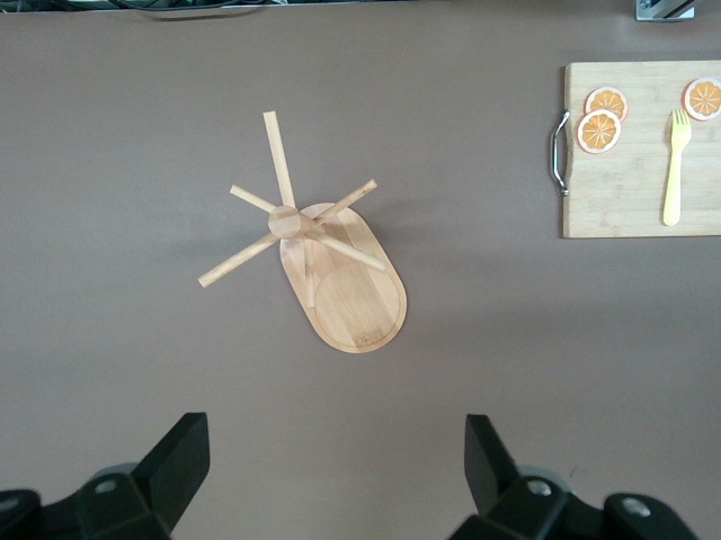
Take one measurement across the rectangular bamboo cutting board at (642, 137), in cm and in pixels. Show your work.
True size ≈ 23.8 cm
Edge pixels: (642, 62), (642, 236)
Apparent size = 236 − 62 = 174 px
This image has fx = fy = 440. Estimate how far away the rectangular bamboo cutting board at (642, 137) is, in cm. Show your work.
Distance from the camera = focal length × true size ÷ apparent size = 440 × 23.8 ÷ 174 = 60.2 cm
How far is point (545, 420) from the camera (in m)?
0.643
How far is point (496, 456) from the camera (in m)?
0.122
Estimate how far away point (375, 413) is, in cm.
63.6
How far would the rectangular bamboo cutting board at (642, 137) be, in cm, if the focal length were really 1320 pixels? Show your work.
Distance from the camera = focal length × true size ÷ apparent size = 1320 × 23.8 ÷ 174 = 180.6 cm
